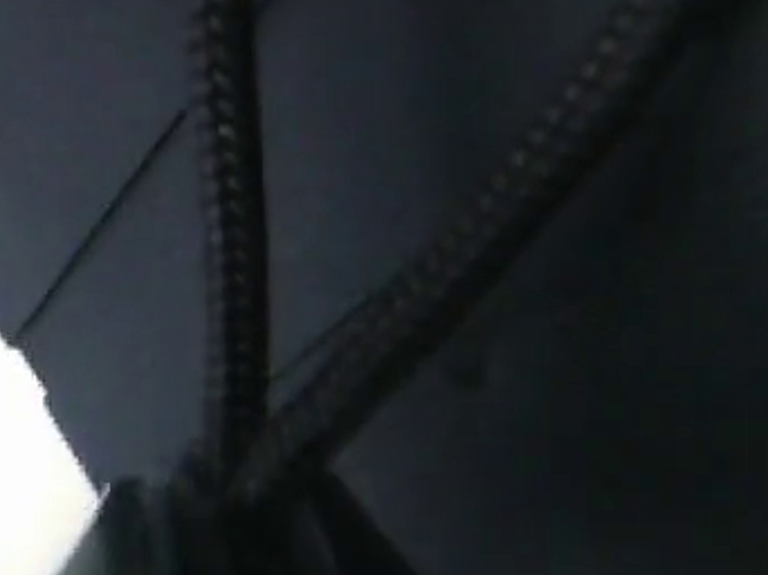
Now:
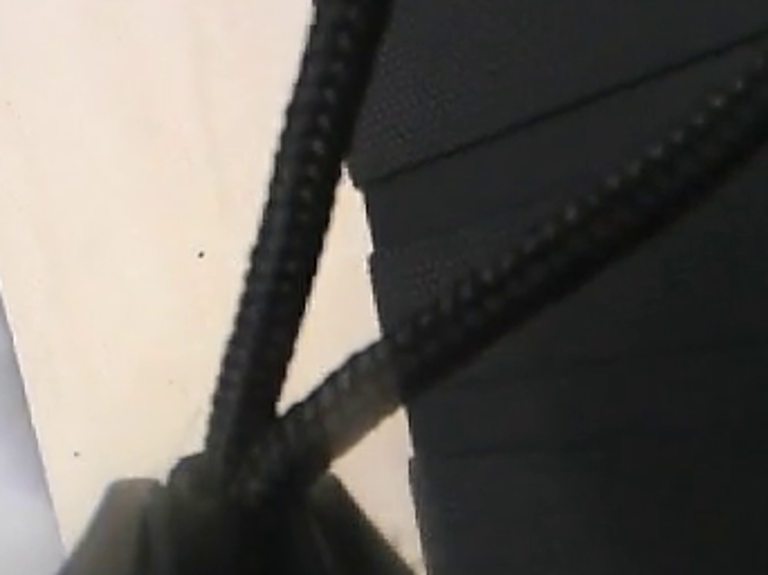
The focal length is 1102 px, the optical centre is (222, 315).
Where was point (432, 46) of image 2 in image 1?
out of view
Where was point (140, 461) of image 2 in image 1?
out of view
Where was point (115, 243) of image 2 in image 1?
out of view
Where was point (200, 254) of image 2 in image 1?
out of view
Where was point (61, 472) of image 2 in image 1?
out of view
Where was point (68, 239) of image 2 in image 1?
out of view
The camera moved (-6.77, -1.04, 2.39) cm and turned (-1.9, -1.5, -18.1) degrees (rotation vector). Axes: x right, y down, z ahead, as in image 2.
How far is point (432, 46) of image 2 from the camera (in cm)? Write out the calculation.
Match in image 1: out of view, so can't triangulate
Estimated depth ≈ 18.3 cm
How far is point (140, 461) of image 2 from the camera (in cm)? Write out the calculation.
Match in image 1: out of view, so can't triangulate
Estimated depth ≈ 39.0 cm
